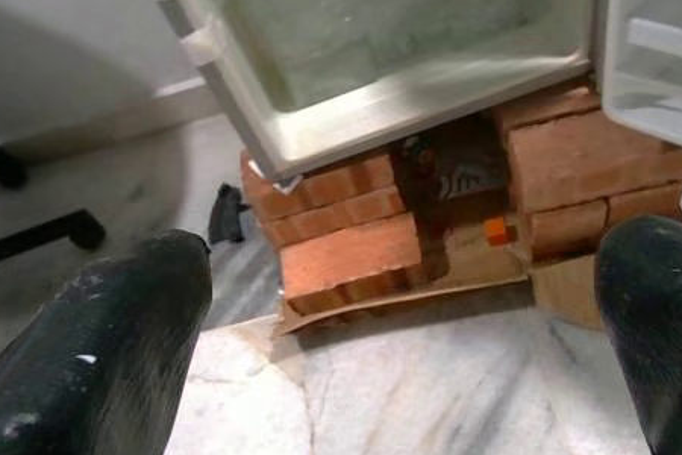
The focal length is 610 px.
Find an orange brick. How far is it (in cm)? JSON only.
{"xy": [658, 200], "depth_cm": 78.7}
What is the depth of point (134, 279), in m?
0.077
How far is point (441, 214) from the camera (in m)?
0.973
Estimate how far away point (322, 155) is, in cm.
79.8
